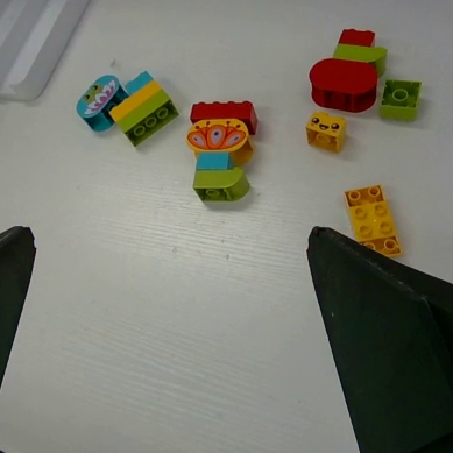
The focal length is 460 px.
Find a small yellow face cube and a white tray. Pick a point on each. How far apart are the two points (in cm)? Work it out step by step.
Small yellow face cube: at (326, 129), depth ≈ 41.5 cm
White tray: at (0, 16), depth ≈ 73.7 cm
Difference in the image plane ≈ 46.6 cm
Depth difference = 73.7 - 41.5 = 32.2 cm
Total distance = √(difference in the image plane² + depth difference²) = √(46.6² + 32.2²) = 56.6 cm
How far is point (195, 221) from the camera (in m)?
0.45
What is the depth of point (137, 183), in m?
0.49
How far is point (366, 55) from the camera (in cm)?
43.8
